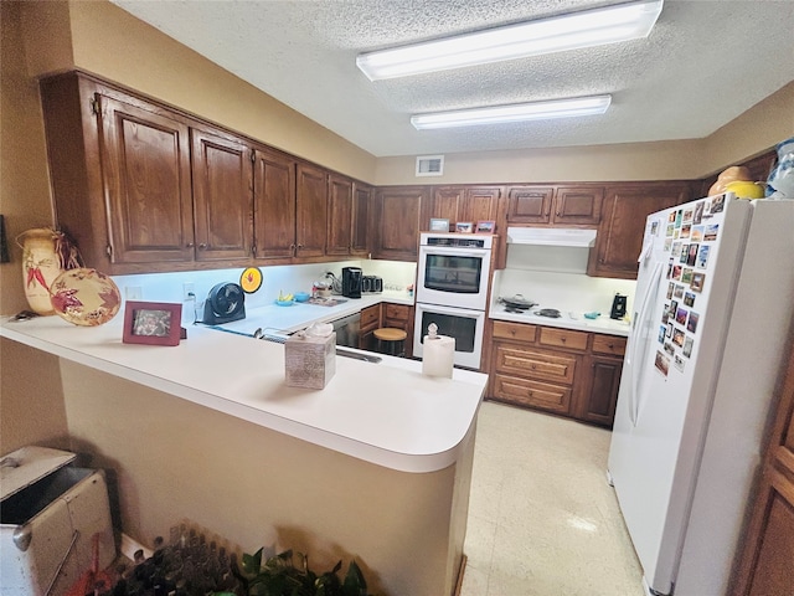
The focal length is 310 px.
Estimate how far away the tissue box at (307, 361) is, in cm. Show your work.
Edge pixels: (310, 336), (310, 390)
True size ≈ 16.2 cm
Apparent size = 390 − 336 = 54 px
Depth = focal length × true size ÷ apparent size = 310 × 16.2 ÷ 54 = 93.0 cm
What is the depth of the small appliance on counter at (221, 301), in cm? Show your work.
Edge pixels: (224, 282), (224, 323)
True size ≈ 28.8 cm
Apparent size = 323 − 282 = 41 px
Depth = focal length × true size ÷ apparent size = 310 × 28.8 ÷ 41 = 217.8 cm
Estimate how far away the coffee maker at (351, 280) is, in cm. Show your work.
Edge pixels: (351, 266), (351, 298)
True size ≈ 34.7 cm
Apparent size = 298 − 266 = 32 px
Depth = focal length × true size ÷ apparent size = 310 × 34.7 ÷ 32 = 336.2 cm
